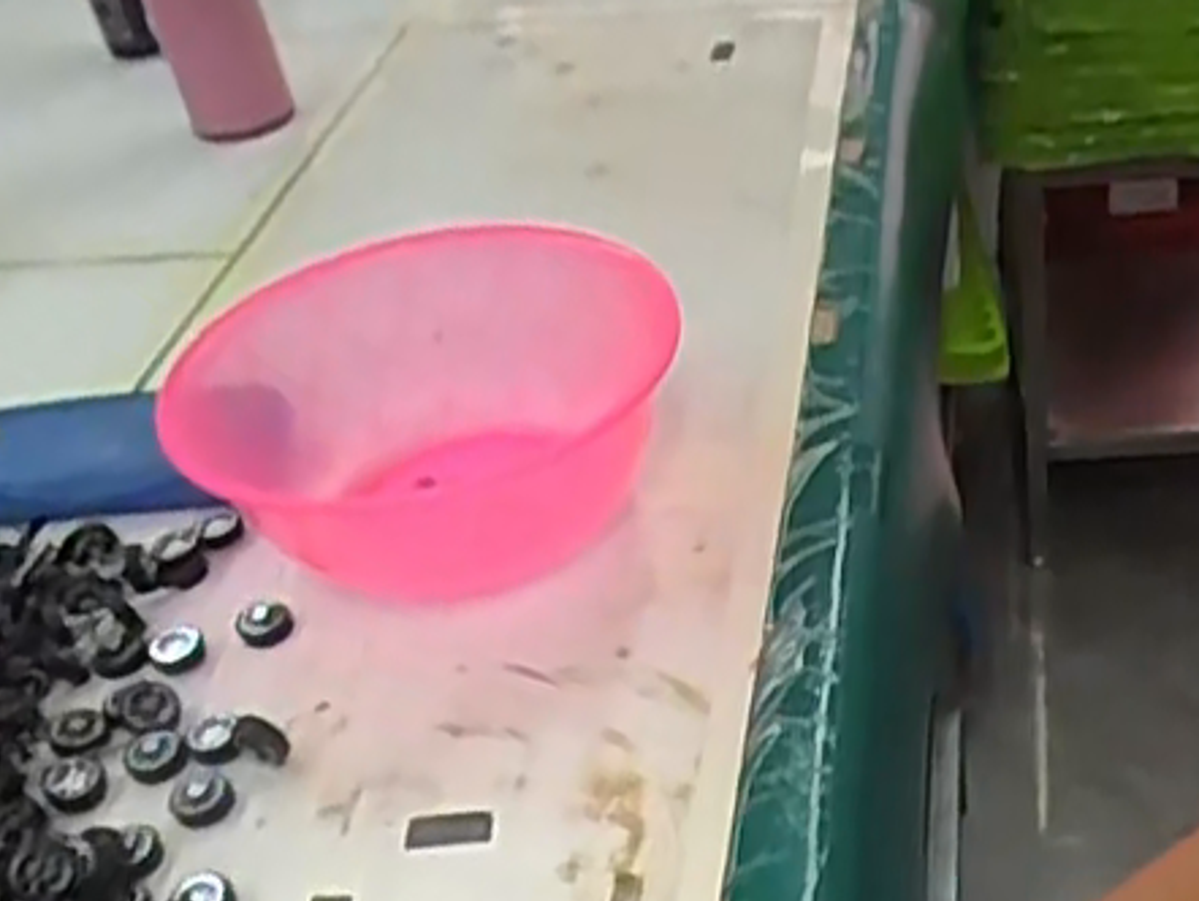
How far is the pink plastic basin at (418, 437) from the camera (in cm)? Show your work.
Edges: (154, 407), (654, 407)
Actual span ≈ 21.0 cm
Apparent span = 654 - 154 = 500 px
Focal length ≈ 1550 px
Depth = focal length · actual span / apparent span = 1550 · 21.0 / 500 = 65.1 cm
